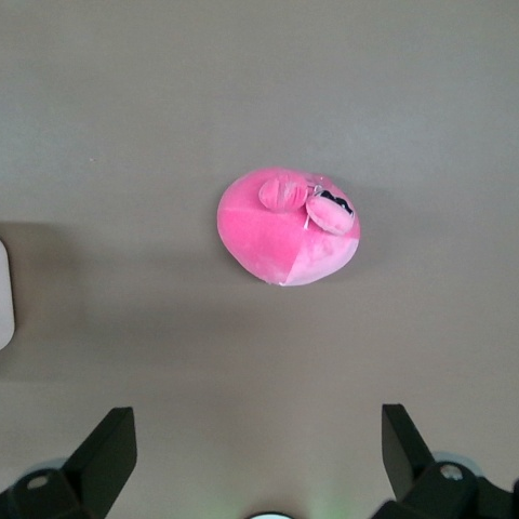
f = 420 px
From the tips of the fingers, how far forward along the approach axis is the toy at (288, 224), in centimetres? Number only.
31.9
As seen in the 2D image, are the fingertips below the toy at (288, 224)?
yes
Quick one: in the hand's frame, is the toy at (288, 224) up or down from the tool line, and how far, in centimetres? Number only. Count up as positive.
6.5
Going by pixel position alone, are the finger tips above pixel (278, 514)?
yes
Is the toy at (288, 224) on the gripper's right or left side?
right
